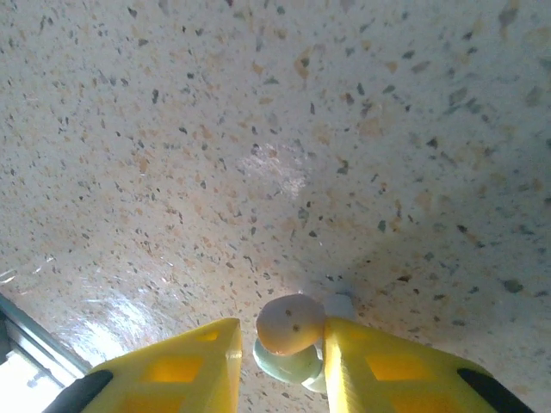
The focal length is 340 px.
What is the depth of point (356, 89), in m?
0.072
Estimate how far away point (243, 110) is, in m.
0.087
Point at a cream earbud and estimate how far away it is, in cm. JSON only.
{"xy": [291, 324], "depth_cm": 8.8}
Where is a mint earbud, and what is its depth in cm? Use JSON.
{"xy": [280, 369], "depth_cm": 9.3}
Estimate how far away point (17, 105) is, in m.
0.131
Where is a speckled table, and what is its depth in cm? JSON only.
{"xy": [258, 129], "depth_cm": 8.7}
